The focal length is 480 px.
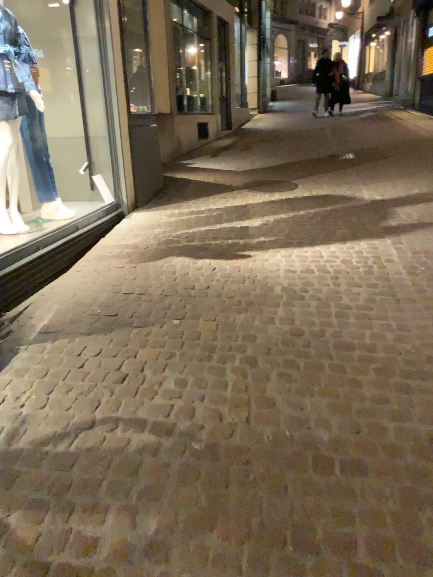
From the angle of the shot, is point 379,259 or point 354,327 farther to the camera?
point 379,259

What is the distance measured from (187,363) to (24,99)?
238 cm

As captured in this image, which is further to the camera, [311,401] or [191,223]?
[191,223]

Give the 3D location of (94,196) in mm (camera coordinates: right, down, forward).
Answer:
(-1236, -881, 4875)

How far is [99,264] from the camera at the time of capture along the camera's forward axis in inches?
145

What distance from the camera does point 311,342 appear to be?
8.28 ft

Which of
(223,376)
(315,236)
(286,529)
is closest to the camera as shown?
(286,529)

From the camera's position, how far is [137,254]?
383 cm

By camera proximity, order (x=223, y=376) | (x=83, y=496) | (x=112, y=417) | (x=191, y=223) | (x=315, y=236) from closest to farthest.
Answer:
(x=83, y=496)
(x=112, y=417)
(x=223, y=376)
(x=315, y=236)
(x=191, y=223)

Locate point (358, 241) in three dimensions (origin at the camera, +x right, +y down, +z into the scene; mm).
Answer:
(1194, -342, 3977)

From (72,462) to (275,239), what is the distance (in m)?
2.77

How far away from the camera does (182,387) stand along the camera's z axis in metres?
2.19

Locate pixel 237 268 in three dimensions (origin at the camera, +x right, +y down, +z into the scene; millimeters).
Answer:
(157, -103, 3514)

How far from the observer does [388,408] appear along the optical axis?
202cm

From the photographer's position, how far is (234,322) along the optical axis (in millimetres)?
2750

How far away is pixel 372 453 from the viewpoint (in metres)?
1.77

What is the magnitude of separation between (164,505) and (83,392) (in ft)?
2.55

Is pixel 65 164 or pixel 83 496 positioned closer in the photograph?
pixel 83 496

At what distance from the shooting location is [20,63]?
3369 millimetres

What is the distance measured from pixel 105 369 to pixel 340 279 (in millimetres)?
1731

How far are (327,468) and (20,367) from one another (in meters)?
1.56

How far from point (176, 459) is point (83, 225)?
2.87 meters

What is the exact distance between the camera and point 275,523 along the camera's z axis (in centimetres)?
150
